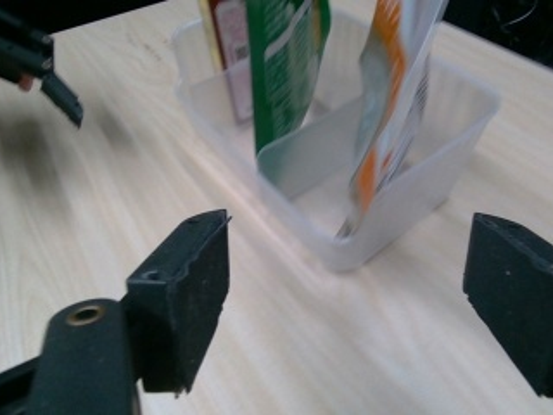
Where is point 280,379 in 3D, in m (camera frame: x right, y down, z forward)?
(0.003, 0.102, 0.222)

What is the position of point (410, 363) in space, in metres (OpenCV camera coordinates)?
(0.081, 0.094, 0.218)

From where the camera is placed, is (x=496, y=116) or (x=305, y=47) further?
(x=496, y=116)

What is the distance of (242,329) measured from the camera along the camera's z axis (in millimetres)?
244

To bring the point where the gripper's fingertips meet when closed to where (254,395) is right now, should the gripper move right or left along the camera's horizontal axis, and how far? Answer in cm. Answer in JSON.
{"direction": "left", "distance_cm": 3.1}

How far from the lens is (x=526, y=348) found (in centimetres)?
7.2

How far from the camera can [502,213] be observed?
0.913 feet

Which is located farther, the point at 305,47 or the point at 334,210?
the point at 334,210

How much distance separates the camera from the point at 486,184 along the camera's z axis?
0.298 meters

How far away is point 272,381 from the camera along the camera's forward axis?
221 millimetres

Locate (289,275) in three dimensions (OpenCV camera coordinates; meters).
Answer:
(0.010, 0.048, 0.265)

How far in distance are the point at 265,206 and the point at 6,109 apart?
322mm

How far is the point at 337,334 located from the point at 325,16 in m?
0.234

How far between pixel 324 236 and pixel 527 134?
0.816 ft

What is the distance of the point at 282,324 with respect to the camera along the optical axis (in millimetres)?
243

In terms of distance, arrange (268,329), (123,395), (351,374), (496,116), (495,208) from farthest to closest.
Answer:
(496,116) > (495,208) > (268,329) > (351,374) > (123,395)

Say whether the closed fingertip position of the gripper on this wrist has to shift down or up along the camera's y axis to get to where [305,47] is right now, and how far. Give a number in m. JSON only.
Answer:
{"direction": "up", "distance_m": 0.116}

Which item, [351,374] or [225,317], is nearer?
[351,374]

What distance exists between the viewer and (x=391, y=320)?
0.236m

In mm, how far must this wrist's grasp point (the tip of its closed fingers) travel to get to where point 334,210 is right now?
187

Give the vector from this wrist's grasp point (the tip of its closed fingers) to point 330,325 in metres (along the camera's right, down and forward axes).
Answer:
(0.016, 0.067, 0.127)

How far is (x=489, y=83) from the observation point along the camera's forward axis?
383 millimetres

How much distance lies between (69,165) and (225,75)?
168mm

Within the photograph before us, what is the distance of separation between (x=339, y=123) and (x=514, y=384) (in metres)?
0.205

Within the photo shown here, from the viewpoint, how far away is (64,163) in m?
0.363

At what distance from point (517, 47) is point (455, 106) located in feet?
5.071

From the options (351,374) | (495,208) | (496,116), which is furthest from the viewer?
(496,116)
